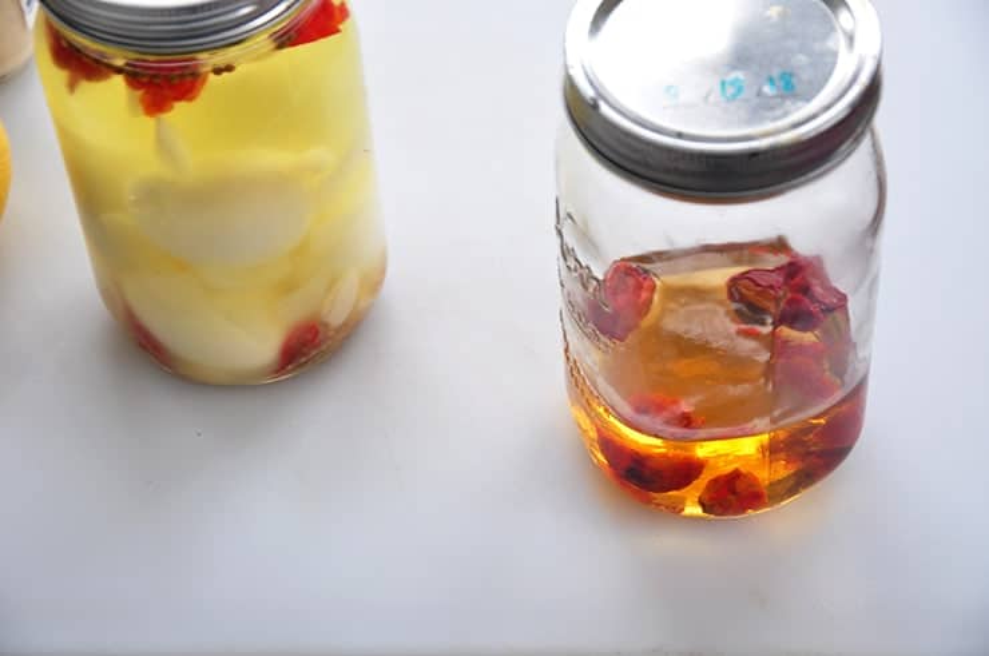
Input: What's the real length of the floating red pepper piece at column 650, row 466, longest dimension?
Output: about 30 mm
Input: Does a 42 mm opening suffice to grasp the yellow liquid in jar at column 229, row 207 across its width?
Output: no
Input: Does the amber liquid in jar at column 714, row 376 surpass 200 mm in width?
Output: no
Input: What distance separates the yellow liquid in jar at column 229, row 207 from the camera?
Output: about 660 mm
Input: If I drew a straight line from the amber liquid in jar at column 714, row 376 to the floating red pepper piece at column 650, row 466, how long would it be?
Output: about 31 mm
